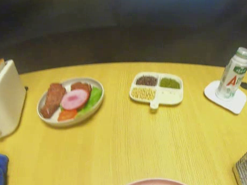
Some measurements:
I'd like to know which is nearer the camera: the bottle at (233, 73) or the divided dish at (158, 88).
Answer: the bottle
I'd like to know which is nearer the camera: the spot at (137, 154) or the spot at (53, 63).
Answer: the spot at (137, 154)
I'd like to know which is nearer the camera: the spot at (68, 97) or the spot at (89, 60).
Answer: the spot at (68, 97)
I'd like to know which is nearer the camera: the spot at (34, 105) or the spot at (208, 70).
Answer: the spot at (34, 105)
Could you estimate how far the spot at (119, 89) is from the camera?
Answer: about 58 centimeters
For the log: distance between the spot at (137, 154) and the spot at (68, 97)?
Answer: about 27 centimeters
